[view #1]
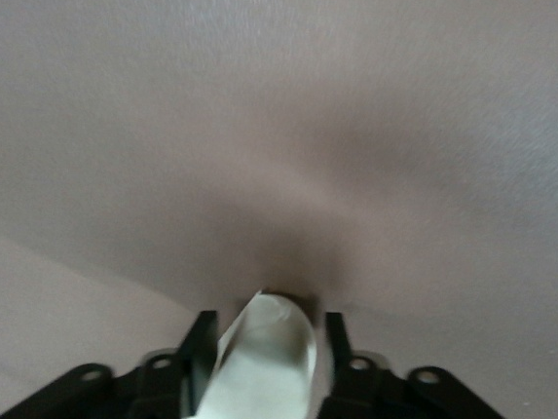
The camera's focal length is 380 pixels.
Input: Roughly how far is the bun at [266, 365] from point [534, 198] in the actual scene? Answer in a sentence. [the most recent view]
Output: Measured in 3D, the distance from the bun at [266, 365] to point [534, 198] is 11.3 centimeters.
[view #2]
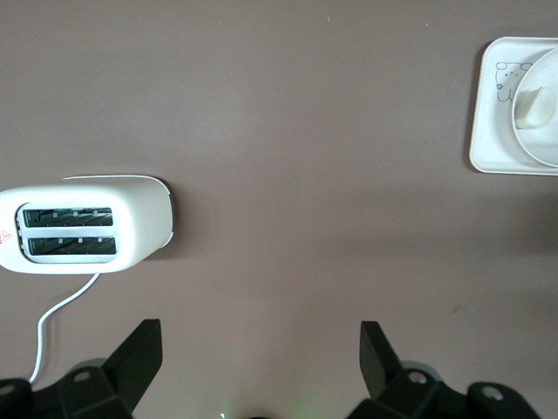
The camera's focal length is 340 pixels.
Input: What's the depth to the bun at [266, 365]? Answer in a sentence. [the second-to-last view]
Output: The z-distance from the camera to the bun at [266, 365] is 13.5 centimeters.
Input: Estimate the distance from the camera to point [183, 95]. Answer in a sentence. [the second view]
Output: Judging by eye, point [183, 95] is 58.7 centimeters from the camera.
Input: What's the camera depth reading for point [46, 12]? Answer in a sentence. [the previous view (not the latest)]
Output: Looking through the camera, point [46, 12] is about 13.8 centimeters away.
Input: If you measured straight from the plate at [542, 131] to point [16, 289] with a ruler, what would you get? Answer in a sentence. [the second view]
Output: The actual distance between the plate at [542, 131] and point [16, 289] is close to 102.0 centimeters.
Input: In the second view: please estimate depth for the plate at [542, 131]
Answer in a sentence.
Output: The camera is separated from the plate at [542, 131] by 58.1 centimeters.
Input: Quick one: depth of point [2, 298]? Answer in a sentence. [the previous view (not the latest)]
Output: The distance from the camera to point [2, 298] is 19.2 centimeters.
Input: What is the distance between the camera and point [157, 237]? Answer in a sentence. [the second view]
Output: Point [157, 237] has a depth from the camera of 54.8 centimeters.
